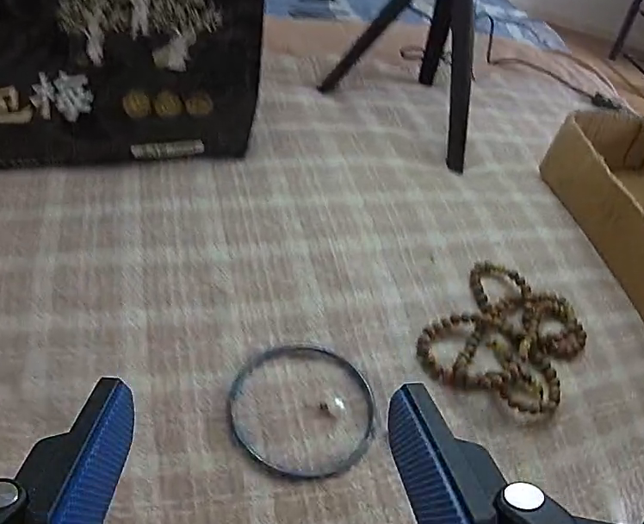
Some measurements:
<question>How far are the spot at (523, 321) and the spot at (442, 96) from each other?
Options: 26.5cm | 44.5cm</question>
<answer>26.5cm</answer>
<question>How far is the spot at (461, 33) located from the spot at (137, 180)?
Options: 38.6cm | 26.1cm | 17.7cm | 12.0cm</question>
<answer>26.1cm</answer>
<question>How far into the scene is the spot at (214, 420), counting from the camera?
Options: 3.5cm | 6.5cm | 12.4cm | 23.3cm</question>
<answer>23.3cm</answer>
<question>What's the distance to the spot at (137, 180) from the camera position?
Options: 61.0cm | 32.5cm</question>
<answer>32.5cm</answer>
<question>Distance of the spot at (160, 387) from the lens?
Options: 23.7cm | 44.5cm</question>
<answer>23.7cm</answer>
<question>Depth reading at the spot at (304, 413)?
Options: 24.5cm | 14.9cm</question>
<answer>24.5cm</answer>
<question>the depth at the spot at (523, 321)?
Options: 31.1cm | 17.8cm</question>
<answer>31.1cm</answer>
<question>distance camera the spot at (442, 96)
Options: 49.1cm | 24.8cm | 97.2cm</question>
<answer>49.1cm</answer>
